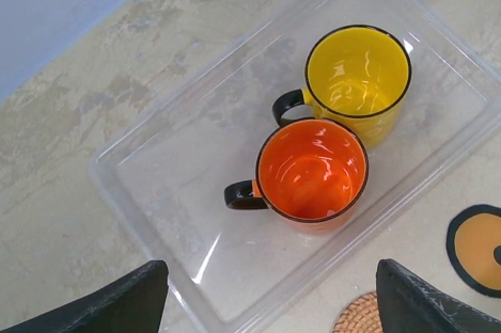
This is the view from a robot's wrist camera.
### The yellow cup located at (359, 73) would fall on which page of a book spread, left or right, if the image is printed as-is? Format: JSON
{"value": "right"}

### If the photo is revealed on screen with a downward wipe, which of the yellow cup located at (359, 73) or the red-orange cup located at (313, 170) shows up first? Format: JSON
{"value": "the yellow cup"}

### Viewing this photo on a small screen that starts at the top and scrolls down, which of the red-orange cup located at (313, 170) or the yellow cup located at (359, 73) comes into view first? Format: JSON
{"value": "the yellow cup"}

